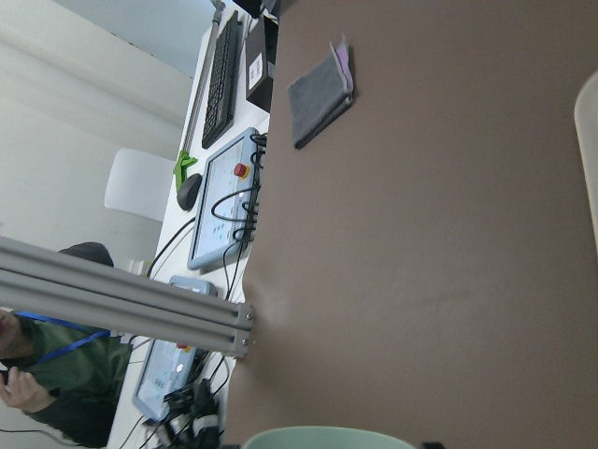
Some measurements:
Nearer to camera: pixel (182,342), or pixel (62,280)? Pixel (62,280).
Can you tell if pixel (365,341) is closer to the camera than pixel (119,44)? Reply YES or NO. YES.
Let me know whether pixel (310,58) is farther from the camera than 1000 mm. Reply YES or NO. NO.
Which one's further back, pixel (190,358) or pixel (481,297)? Pixel (190,358).
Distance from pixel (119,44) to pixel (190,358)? About 1752 mm.
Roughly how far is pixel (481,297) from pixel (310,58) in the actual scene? About 505 mm.
